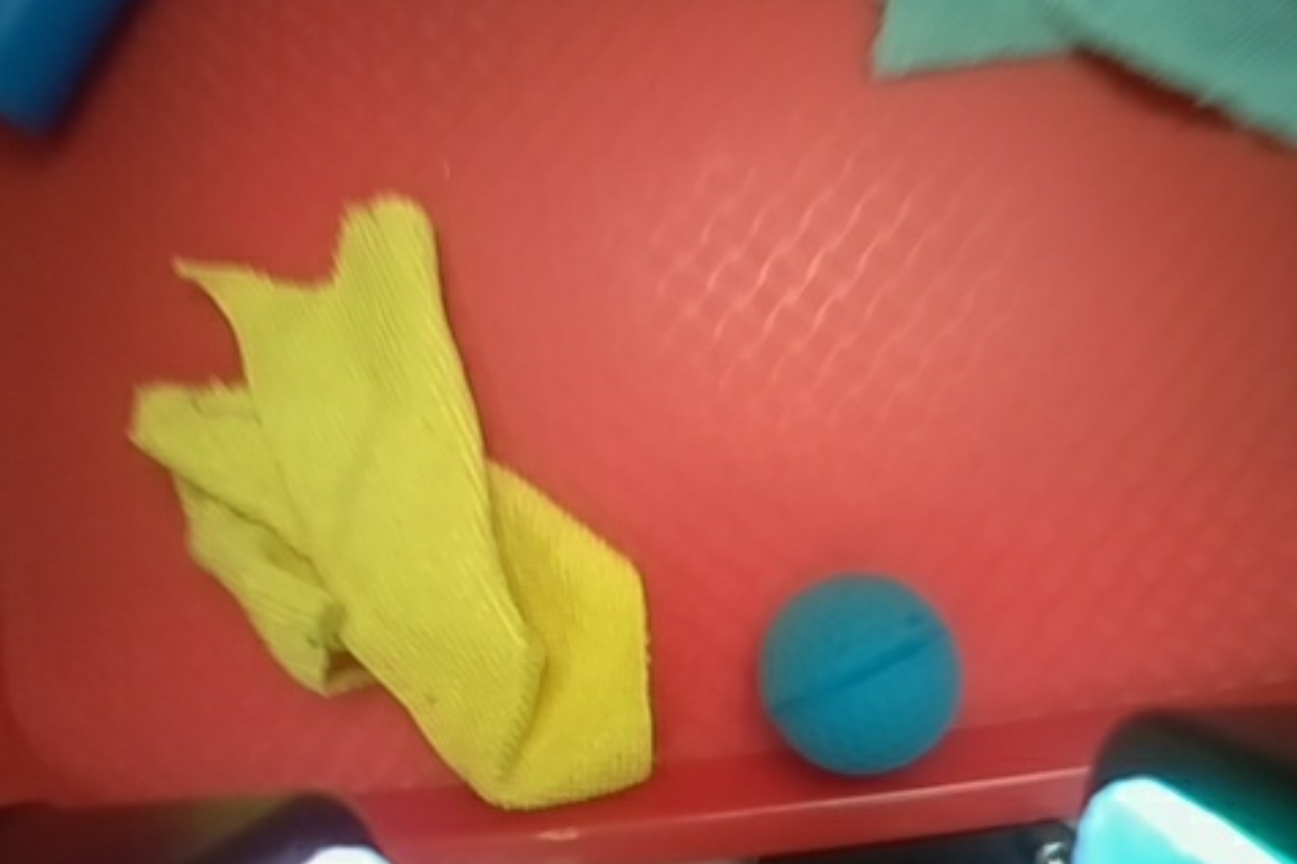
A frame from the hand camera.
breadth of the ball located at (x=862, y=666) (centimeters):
4.0
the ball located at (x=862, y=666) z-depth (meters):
0.175
